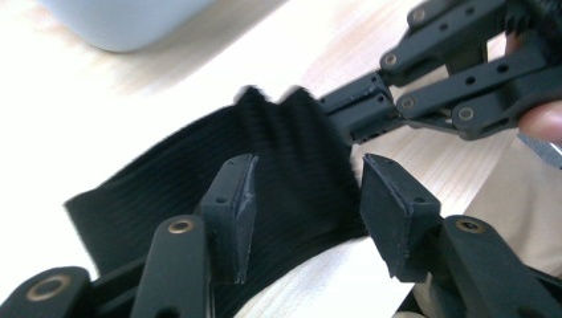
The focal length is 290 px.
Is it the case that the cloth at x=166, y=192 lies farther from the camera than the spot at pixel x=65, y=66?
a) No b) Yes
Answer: a) No
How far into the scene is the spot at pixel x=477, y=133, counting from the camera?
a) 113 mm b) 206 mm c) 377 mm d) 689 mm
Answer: a) 113 mm
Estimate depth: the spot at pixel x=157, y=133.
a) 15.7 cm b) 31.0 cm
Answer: a) 15.7 cm
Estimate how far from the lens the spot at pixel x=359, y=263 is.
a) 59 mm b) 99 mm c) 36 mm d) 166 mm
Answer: d) 166 mm
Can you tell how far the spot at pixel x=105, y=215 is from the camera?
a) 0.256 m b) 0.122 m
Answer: b) 0.122 m
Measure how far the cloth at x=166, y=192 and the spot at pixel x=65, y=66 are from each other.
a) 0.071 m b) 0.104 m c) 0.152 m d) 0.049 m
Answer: b) 0.104 m
